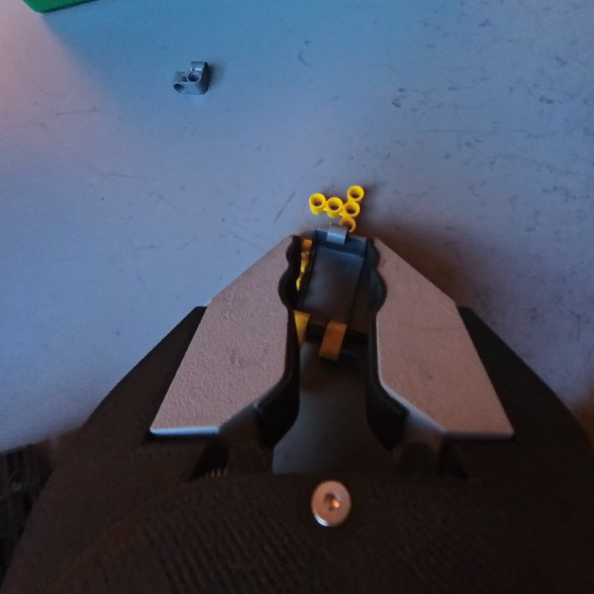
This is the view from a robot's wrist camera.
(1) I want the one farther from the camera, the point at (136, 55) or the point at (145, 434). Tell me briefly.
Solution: The point at (136, 55) is the more distant one.
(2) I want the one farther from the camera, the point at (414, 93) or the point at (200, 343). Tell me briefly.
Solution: The point at (414, 93) is the more distant one.
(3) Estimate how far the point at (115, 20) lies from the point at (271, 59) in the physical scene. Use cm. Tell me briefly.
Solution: Around 9.0 cm.
